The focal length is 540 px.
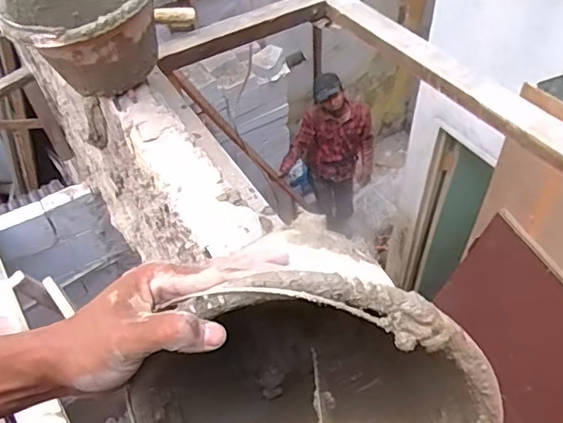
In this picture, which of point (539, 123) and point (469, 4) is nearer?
point (539, 123)

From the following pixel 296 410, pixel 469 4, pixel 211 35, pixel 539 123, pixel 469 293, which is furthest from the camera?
pixel 469 293

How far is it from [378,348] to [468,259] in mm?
1955

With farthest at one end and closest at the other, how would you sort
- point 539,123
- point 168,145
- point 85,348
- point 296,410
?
point 539,123
point 168,145
point 296,410
point 85,348

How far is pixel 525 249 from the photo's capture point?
215.9cm

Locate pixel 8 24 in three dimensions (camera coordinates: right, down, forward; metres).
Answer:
(-0.391, -0.267, 0.740)

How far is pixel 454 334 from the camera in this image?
347mm

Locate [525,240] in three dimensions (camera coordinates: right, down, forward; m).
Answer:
(0.944, 0.112, 2.170)

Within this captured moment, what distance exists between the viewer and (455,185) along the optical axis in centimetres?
266.7

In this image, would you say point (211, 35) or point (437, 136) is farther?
point (437, 136)

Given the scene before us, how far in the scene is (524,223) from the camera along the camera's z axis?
2.182m

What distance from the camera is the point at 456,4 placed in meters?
1.992

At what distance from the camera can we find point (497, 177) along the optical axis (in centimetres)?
227.1

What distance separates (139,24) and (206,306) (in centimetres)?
59.6

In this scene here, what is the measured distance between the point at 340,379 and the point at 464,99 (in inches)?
26.78

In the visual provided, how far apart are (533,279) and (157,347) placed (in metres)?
2.041

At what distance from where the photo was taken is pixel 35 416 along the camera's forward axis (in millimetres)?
1472

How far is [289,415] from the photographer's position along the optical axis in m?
0.513

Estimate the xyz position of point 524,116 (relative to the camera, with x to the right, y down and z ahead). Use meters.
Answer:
(0.412, -0.162, 0.944)

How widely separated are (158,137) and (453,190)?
2137mm

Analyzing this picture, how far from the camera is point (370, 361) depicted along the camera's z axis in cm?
53.3

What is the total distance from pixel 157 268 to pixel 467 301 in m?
2.123

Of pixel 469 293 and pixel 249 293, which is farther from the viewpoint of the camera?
pixel 469 293
